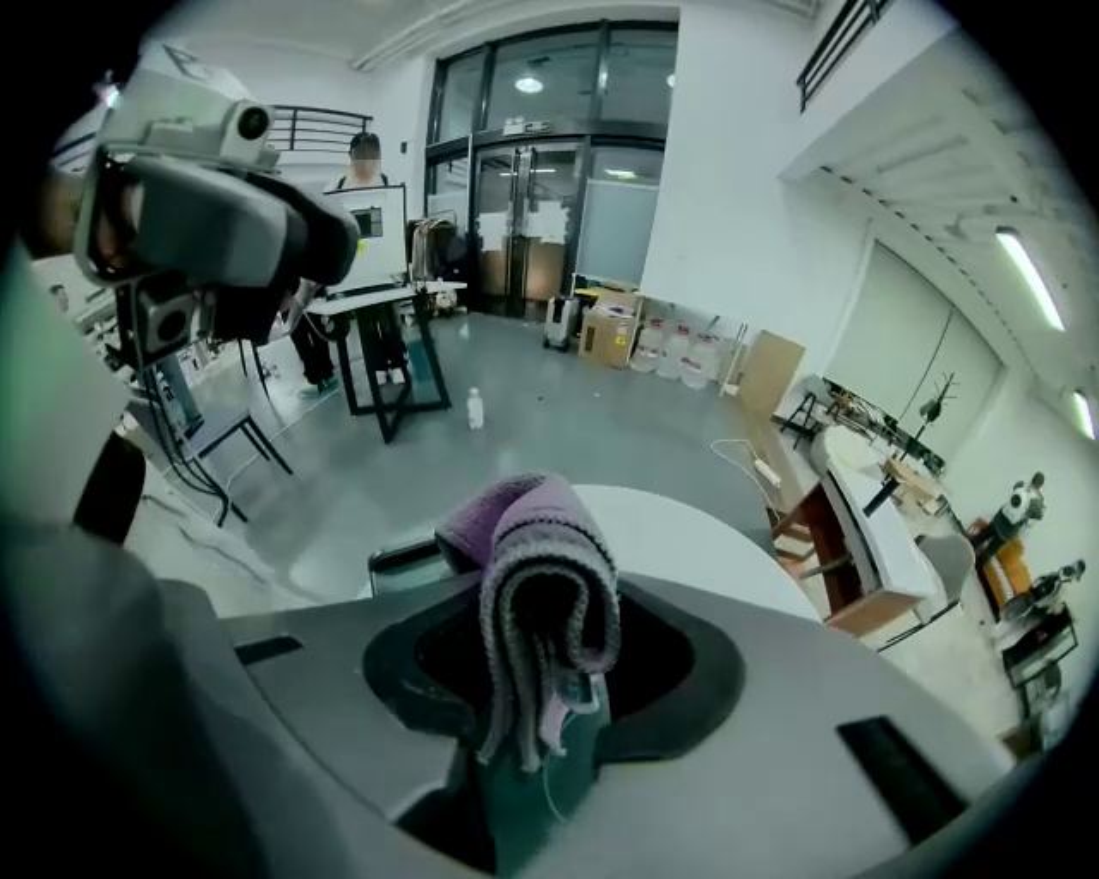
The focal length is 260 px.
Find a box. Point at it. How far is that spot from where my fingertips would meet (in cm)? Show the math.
Where the fingertips would meet: pixel (540, 565), depth ≈ 10.7 cm
Box: pixel (612, 321), depth ≈ 218.6 cm
Ahead = object depth − fingertip depth = 218.6 − 10.7 = 207.9 cm
Right of the fingertips ≈ 51.1 cm
Down from the fingertips ≈ -115.4 cm
Distance = √(ahead² + right² + down²) = √(207.9² + 51.1² + (-115.4)²) = 243.2 cm
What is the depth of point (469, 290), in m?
3.36
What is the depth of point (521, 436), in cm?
142.1
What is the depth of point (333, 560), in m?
0.72
